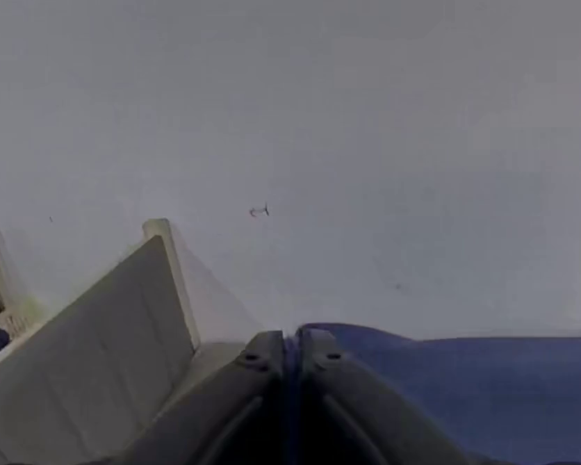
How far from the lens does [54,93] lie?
36.72 inches

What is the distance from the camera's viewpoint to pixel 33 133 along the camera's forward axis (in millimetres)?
1003

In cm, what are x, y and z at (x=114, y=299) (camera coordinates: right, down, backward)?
(-37.2, 15.2, -78.9)

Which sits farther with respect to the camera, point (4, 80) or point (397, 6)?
point (4, 80)

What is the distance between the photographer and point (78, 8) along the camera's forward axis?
0.820 metres

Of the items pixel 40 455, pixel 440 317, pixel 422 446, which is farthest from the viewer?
pixel 440 317

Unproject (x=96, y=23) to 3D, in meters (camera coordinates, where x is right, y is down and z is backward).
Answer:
(-0.499, -0.515, -0.827)

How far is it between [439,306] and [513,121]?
0.474 meters

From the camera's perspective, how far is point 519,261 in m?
0.846

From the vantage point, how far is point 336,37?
0.738 meters

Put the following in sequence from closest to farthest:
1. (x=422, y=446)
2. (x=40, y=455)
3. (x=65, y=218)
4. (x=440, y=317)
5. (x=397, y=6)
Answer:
(x=422, y=446)
(x=40, y=455)
(x=397, y=6)
(x=440, y=317)
(x=65, y=218)

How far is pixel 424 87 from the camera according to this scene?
74.3 cm

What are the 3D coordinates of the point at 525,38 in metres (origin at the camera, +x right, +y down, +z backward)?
(0.486, -0.380, -0.649)

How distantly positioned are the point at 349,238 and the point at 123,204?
0.607 m

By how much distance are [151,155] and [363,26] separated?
59.3 cm

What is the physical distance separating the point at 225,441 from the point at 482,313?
0.998 m

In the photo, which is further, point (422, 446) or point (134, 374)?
point (134, 374)

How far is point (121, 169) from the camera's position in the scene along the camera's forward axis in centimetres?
97.6

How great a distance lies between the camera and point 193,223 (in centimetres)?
99.0

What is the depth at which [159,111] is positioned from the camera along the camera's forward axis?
2.909 feet

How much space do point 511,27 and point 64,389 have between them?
1112mm

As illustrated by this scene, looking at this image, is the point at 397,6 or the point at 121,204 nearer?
the point at 397,6

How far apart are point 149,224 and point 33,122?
49.0cm
